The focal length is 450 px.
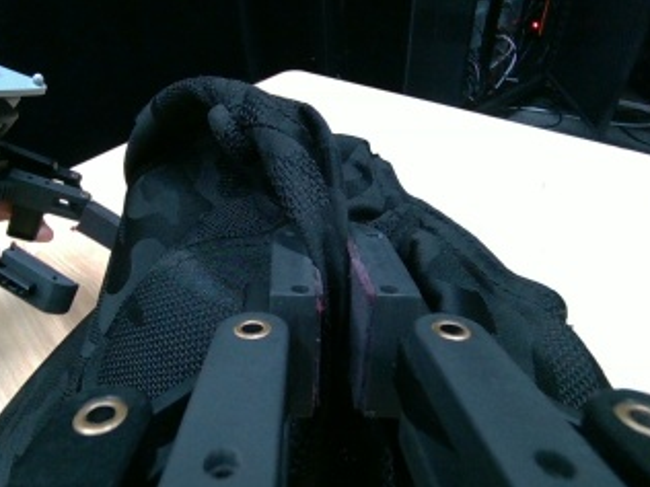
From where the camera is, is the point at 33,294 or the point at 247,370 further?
the point at 33,294

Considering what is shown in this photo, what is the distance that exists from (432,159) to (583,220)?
149 mm

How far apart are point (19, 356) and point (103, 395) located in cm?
31.6

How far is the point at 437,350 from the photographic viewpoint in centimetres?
6.6

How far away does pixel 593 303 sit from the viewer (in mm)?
309

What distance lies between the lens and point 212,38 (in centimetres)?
103.2

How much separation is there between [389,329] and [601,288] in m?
0.30

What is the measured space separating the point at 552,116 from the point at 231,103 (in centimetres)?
232.2

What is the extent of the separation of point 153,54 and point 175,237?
0.96 m

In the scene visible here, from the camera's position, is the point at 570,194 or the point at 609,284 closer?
the point at 609,284

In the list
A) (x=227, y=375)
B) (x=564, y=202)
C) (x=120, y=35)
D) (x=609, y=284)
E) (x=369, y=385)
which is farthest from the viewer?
(x=120, y=35)

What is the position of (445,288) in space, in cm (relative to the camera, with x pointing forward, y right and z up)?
(9.5, 2.5, -0.9)

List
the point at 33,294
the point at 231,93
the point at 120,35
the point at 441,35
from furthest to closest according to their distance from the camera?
the point at 441,35, the point at 120,35, the point at 33,294, the point at 231,93

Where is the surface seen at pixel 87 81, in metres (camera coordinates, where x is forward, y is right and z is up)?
(0.842, -0.468, 0.320)

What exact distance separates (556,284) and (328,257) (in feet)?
0.92

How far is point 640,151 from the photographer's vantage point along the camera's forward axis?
5.380 ft

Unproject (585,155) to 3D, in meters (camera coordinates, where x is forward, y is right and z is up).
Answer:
(0.451, 0.250, 0.085)

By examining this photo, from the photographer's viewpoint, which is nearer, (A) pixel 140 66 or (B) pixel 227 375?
(B) pixel 227 375

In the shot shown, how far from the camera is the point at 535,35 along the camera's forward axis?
213.8 centimetres

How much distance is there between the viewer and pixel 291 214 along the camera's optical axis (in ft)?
0.32

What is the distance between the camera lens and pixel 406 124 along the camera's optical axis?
0.53m

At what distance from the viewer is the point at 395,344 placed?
0.08m

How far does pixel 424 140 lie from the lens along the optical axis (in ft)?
1.63
